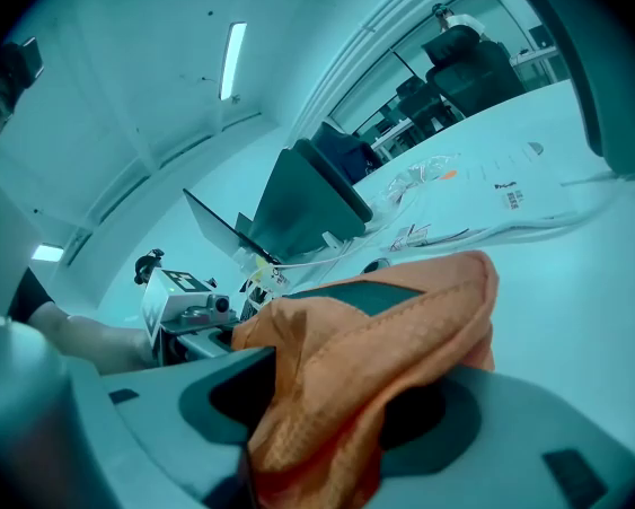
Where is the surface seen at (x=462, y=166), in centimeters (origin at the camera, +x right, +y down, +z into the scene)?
(27.3, -17.2, 24.7)

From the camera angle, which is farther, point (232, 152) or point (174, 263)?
point (232, 152)

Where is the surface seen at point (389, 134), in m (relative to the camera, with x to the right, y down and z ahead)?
(0.980, -1.666, 2.008)

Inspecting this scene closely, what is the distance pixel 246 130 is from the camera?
113.10 inches

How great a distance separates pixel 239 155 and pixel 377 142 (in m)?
2.369

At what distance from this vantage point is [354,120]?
268.3 centimetres

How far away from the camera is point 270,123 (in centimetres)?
308.1

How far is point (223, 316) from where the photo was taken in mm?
189

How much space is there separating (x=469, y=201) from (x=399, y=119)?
9.300 ft

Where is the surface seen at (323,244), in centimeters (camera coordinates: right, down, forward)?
(1.8, -3.2, 53.0)

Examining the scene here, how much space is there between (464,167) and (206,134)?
155.15 inches

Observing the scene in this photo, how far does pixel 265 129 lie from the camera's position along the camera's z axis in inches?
119.01

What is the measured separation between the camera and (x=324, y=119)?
2861 millimetres

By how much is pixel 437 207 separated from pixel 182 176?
3505 mm

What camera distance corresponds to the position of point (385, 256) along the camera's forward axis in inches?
10.63

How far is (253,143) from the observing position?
9.465 feet

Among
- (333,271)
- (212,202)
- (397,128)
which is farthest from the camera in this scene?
(212,202)

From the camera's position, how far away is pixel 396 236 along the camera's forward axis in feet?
0.867

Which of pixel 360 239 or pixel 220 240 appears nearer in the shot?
pixel 360 239

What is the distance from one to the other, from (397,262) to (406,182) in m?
0.249

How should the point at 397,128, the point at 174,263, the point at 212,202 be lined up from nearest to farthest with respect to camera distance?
the point at 397,128 < the point at 174,263 < the point at 212,202

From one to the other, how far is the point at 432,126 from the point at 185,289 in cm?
251.3

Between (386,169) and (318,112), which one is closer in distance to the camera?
(386,169)
